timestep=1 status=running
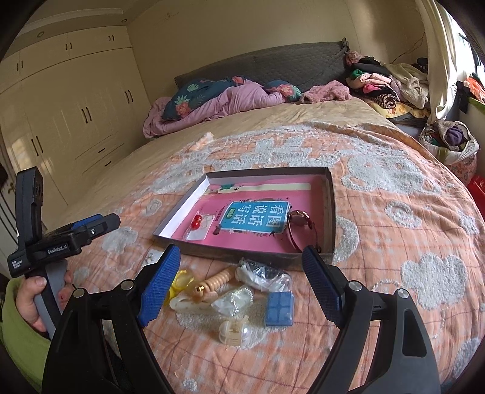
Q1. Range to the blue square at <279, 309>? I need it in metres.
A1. 0.180

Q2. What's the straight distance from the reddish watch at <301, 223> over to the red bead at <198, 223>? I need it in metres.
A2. 0.186

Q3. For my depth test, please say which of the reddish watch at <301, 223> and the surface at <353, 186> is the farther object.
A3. surface at <353, 186>

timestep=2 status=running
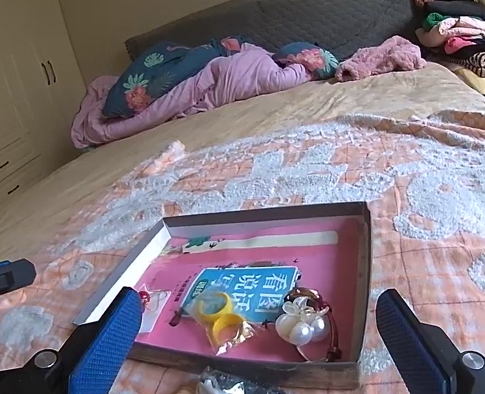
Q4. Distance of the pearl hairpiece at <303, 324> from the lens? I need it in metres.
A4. 0.241

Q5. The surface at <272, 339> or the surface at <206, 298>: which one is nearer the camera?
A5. surface at <272, 339>

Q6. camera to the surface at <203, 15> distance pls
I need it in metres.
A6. 2.015

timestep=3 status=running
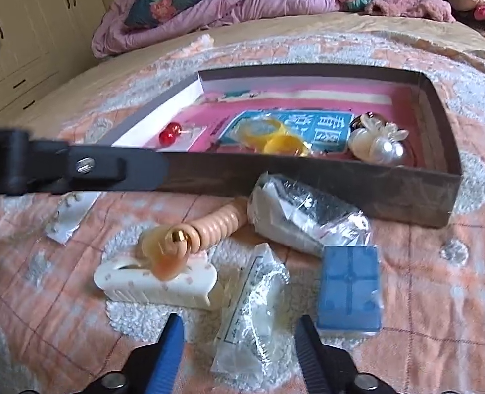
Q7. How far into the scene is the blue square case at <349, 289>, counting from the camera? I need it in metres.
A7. 0.128

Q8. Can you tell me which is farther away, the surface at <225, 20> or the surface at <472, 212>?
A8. surface at <225, 20>

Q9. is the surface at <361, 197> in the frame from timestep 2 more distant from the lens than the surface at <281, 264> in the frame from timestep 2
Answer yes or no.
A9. yes

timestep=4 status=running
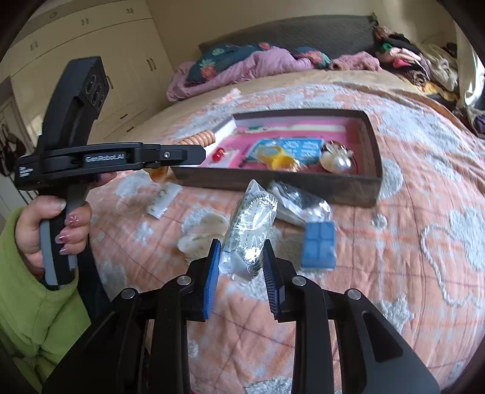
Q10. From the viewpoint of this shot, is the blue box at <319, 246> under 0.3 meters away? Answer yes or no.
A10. yes

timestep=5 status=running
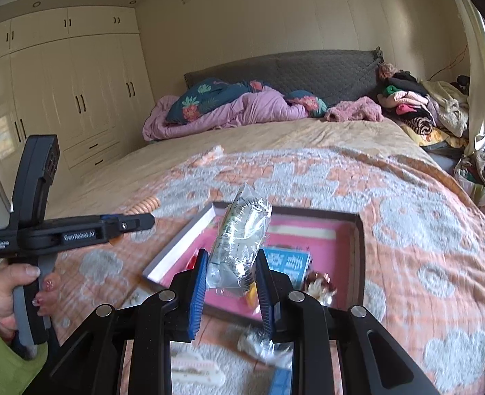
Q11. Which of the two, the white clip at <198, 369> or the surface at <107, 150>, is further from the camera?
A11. surface at <107, 150>

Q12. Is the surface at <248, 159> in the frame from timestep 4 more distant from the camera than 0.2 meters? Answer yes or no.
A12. yes

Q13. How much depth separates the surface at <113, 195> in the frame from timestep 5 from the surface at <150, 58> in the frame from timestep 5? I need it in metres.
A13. 1.549

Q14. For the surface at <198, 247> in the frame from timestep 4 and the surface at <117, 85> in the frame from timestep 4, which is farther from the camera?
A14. surface at <117, 85> in the frame from timestep 4

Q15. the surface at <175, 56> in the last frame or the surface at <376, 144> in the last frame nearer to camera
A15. surface at <376, 144> in the last frame

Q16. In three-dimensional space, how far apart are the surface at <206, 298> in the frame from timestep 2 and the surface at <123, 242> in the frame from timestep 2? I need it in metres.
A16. 0.263

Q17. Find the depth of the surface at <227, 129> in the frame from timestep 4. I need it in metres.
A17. 0.407

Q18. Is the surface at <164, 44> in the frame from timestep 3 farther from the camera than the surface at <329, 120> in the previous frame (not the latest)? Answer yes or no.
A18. yes

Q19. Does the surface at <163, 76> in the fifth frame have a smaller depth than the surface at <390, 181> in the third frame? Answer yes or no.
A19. no

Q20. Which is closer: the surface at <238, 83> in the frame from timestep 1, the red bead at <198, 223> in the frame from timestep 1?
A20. red bead at <198, 223> in the frame from timestep 1

